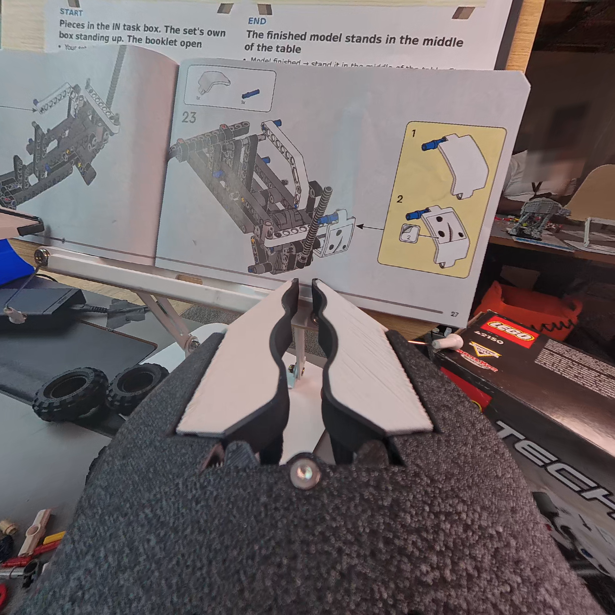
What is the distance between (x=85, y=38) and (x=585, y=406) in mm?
368

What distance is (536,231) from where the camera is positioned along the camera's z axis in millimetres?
1225

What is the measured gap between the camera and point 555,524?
133 mm

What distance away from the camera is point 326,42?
0.144m

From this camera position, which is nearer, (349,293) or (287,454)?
(349,293)

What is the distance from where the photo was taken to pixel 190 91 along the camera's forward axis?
154 mm

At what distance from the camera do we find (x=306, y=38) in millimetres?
145

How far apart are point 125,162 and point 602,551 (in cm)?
32.6

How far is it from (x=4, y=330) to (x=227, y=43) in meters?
0.438

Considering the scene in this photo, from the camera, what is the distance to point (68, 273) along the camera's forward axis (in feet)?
0.557

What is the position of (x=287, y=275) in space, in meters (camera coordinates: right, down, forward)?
(-0.012, -0.019, 0.151)

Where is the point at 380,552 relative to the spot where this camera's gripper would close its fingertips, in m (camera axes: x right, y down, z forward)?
(0.012, 0.054, -0.111)

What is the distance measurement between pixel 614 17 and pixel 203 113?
4153 millimetres

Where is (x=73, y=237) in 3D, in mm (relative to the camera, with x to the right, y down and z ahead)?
(-156, -47, 171)

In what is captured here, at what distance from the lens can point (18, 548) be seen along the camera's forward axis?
172 mm

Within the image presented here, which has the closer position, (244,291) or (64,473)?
(244,291)

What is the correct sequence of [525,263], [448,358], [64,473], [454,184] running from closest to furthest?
[454,184], [448,358], [64,473], [525,263]

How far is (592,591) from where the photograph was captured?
0.127 meters

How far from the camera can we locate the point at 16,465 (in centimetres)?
21.2

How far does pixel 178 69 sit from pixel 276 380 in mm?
198

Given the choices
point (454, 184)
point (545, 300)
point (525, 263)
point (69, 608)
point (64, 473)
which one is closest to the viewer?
point (69, 608)

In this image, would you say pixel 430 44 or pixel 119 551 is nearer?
pixel 119 551

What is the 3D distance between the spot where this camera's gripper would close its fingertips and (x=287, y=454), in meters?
0.172

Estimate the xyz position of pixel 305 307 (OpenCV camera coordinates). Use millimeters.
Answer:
(-1, 0, 146)

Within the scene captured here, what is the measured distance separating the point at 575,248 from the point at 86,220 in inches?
64.30

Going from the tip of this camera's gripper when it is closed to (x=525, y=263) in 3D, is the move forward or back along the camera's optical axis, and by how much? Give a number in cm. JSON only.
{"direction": "forward", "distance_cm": 118.4}

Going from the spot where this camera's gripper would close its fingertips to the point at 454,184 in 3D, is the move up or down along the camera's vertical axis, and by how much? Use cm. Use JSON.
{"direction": "up", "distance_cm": 4.8}
